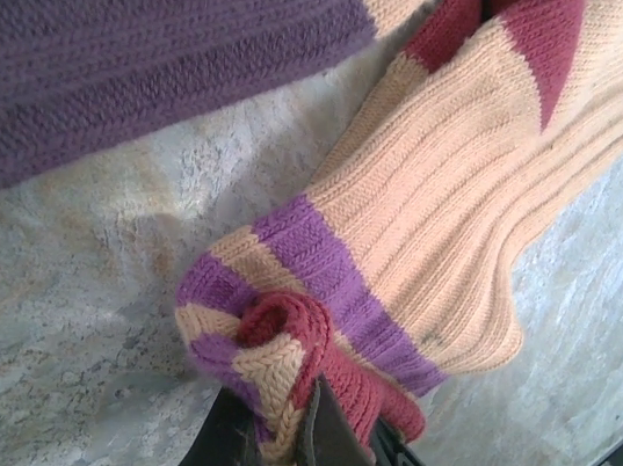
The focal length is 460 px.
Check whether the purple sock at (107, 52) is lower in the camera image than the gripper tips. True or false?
False

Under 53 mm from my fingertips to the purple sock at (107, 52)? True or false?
False

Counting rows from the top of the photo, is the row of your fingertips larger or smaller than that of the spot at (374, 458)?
Smaller

